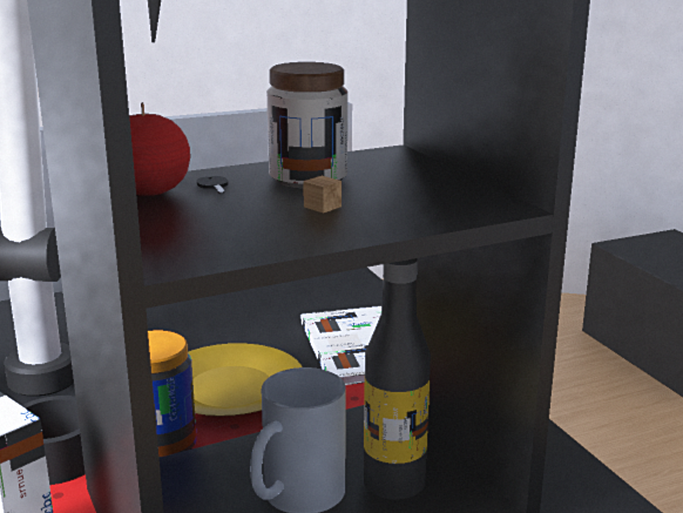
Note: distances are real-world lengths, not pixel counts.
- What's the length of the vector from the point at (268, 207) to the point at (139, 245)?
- 17.8 centimeters
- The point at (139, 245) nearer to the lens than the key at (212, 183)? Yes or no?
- Yes
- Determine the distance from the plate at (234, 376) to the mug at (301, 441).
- 31.0 centimeters
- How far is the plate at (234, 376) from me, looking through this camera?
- 111.0 centimeters
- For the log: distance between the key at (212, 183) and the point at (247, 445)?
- 29.9 centimeters
